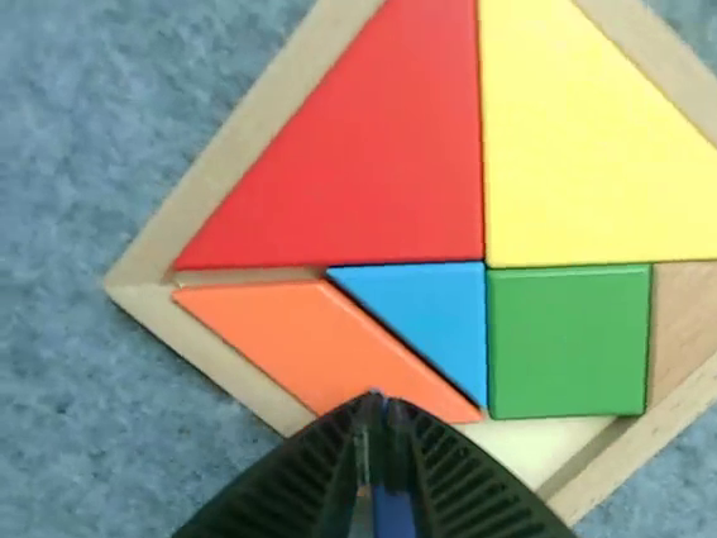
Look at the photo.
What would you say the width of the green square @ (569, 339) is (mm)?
~35mm

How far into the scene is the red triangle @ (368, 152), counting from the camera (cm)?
~11.7cm

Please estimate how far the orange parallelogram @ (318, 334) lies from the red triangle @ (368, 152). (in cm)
~4.1cm

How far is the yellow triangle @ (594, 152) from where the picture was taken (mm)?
~116mm

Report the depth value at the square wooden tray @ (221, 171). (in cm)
~11.9cm

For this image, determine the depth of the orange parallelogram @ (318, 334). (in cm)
~12.8cm

